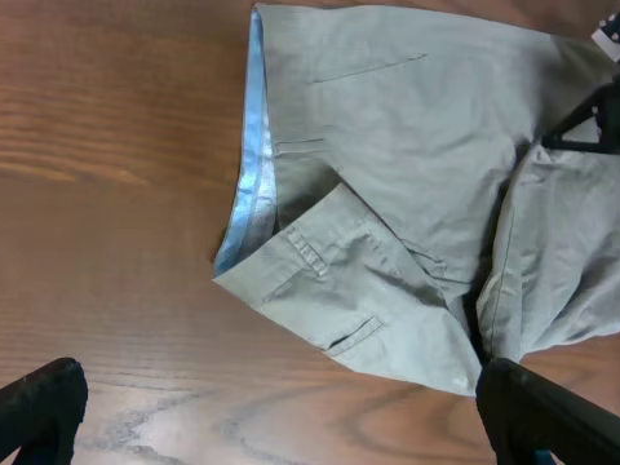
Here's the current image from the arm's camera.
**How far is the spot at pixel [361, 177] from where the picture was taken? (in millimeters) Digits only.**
425

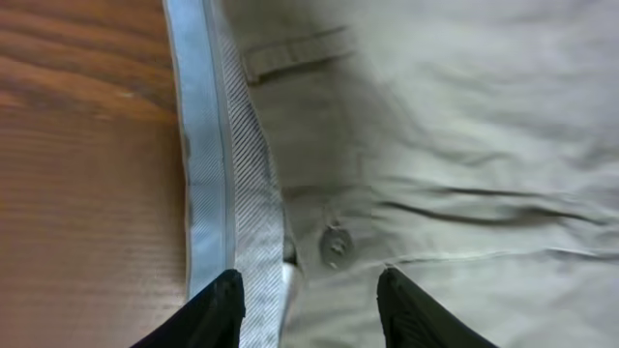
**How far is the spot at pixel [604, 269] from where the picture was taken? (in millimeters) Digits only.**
183

